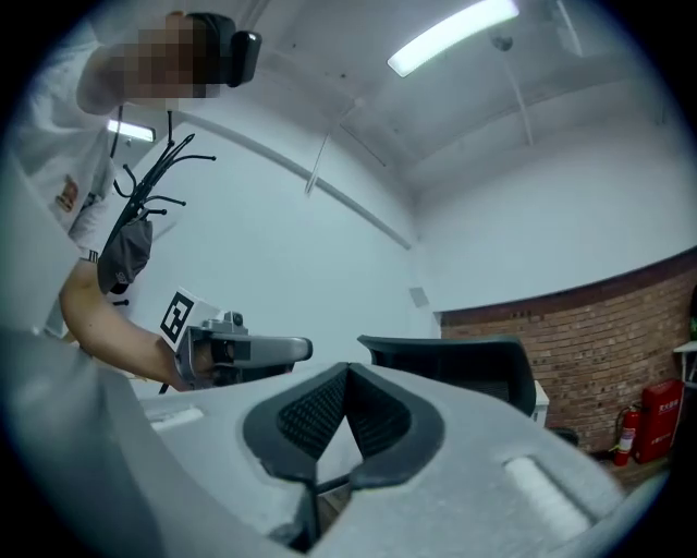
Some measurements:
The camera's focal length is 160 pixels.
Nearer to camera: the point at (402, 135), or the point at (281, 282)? The point at (281, 282), it seems.
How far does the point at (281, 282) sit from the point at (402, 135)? Around 2.34 m, point to point.
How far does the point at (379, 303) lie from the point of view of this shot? The camera is 1.38 m from the point at (379, 303).
